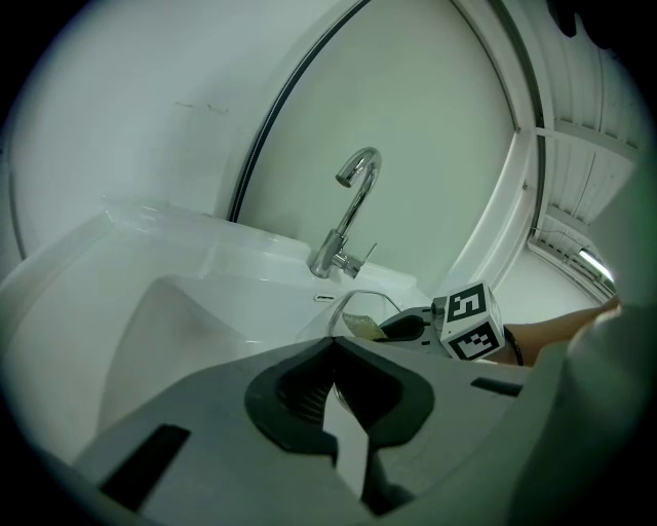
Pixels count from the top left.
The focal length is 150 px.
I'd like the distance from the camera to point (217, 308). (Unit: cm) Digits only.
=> 22.8
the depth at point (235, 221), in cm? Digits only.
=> 40.9
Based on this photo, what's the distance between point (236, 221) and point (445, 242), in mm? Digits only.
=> 1163
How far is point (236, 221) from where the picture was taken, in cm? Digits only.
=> 41.1
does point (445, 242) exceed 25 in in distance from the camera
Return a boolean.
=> true
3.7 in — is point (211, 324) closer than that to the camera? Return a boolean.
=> false
